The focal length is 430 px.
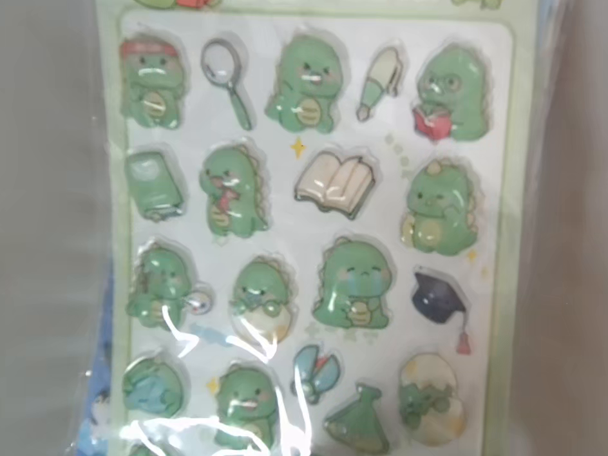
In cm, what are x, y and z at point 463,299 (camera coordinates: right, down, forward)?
(3.4, 1.4, 8.6)

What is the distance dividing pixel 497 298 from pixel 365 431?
4.0 cm

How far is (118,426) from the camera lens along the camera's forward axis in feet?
0.360

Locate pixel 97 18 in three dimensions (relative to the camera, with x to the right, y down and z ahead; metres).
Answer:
(-0.044, -0.043, 0.113)

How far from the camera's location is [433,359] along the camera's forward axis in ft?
0.289

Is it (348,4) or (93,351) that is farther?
(93,351)

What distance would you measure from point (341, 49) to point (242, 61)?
21 millimetres

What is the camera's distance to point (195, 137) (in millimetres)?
104

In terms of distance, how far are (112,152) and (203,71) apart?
28 mm

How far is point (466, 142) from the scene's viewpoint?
0.087 metres

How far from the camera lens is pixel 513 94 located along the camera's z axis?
0.276 feet

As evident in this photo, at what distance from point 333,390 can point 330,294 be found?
0.065ft

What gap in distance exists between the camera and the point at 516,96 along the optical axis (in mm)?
84

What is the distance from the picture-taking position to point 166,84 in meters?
0.105

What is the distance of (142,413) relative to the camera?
107 millimetres

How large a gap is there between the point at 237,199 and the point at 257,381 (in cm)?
3.8

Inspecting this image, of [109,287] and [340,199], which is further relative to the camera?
[109,287]

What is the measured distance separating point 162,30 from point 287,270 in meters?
0.055

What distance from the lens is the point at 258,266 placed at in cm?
10.0

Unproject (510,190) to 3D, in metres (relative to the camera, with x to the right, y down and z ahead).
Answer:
(0.043, -0.007, 0.084)

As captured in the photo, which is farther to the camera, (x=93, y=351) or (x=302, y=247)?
(x=93, y=351)
